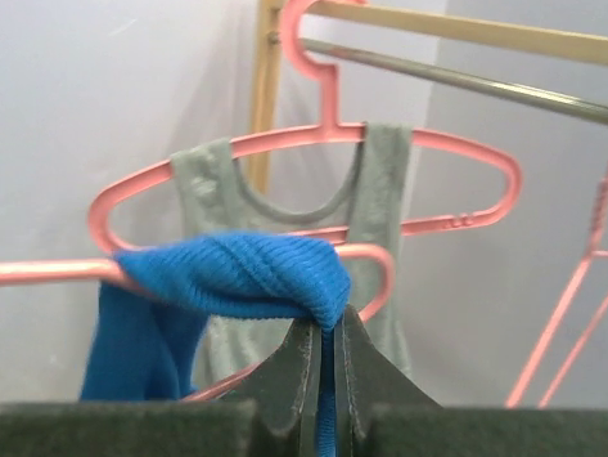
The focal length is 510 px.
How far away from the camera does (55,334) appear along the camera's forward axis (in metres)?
0.542

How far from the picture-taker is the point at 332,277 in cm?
12.6

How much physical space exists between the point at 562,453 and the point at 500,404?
73.3 centimetres

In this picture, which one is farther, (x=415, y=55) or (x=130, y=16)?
(x=415, y=55)

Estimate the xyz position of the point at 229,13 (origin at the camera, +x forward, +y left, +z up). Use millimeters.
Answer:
(507, 72, 209)

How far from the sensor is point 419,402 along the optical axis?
7.8 centimetres

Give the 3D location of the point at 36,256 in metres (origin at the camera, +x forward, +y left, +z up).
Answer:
(0.502, 0.259, -0.028)

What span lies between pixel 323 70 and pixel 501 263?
373 mm

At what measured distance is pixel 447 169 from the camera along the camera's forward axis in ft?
2.262

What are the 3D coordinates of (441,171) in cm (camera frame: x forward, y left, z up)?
(70.1, -19.3, 7.9)

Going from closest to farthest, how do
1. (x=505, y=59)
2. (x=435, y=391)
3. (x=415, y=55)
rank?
(x=505, y=59) < (x=415, y=55) < (x=435, y=391)

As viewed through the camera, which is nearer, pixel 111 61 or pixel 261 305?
pixel 261 305

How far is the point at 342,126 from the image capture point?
0.445 m

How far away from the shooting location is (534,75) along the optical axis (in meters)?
0.562

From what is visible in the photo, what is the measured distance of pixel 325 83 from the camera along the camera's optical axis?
16.85 inches

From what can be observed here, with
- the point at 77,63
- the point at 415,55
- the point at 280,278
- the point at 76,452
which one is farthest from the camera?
the point at 415,55

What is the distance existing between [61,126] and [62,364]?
0.858ft

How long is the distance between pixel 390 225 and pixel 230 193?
0.496ft

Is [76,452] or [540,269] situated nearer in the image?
[76,452]

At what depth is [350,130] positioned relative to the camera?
451 mm

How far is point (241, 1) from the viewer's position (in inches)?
20.01

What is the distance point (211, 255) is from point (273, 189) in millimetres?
494

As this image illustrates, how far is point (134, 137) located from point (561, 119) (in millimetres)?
456
